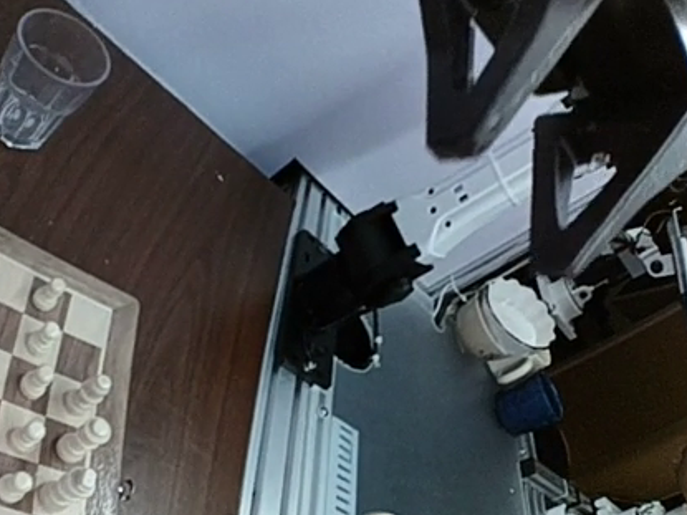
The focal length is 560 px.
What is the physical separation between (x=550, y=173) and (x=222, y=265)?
0.40 meters

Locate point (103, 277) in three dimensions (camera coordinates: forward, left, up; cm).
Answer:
(41.1, 18.9, -1.5)

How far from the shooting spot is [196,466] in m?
0.39

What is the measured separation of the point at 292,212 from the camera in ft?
2.24

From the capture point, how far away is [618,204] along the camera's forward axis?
0.15 metres

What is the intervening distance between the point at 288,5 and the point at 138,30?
19.0 cm

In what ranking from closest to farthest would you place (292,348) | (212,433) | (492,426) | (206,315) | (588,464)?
(212,433)
(206,315)
(292,348)
(492,426)
(588,464)

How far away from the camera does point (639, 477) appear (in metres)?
2.20

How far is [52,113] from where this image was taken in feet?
1.25

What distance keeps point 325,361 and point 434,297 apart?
1.112 ft

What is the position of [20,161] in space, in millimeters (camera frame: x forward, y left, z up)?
(395, 260, 78)

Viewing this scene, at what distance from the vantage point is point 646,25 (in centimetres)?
14.3

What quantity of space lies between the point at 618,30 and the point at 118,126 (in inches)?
18.75

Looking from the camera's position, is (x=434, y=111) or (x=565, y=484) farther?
(x=565, y=484)

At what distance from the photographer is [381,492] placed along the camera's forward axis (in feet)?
1.72

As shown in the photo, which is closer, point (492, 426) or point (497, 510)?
point (497, 510)

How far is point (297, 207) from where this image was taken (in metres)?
0.69

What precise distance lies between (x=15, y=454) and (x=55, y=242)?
0.18 meters

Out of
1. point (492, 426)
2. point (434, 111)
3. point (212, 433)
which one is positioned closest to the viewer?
point (434, 111)

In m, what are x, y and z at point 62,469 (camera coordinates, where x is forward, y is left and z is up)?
(0.284, 0.166, -0.123)

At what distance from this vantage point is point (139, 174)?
1.649 feet

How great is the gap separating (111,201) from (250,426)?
0.745 ft

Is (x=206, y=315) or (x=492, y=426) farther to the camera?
(x=492, y=426)
